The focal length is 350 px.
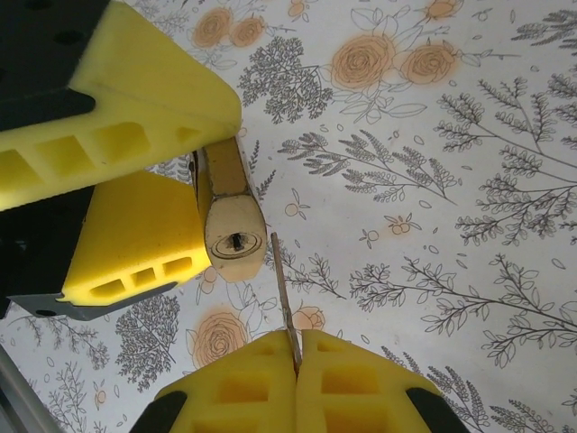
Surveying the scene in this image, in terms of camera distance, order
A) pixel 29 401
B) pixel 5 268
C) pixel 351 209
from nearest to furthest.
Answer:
pixel 5 268
pixel 351 209
pixel 29 401

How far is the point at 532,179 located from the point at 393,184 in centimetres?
6.4

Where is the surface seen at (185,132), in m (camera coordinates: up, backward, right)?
(0.020, -0.084, -0.025)

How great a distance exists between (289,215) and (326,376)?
0.147 metres

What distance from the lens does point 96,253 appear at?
4.57 inches

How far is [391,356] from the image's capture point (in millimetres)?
167

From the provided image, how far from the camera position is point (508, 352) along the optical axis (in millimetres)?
148

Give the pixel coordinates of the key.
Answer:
[281,289]

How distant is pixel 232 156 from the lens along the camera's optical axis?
8.8 cm

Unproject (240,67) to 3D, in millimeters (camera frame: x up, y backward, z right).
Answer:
(114, -267, -39)

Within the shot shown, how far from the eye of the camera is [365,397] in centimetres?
6.1

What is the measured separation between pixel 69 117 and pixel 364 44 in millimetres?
202

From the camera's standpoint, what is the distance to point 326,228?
200 millimetres

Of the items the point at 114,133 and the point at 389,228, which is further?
the point at 389,228

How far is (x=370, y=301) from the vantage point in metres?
0.178

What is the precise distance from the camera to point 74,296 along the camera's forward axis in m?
0.112

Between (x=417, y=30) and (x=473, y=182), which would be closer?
(x=473, y=182)

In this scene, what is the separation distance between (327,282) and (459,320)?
0.066 meters
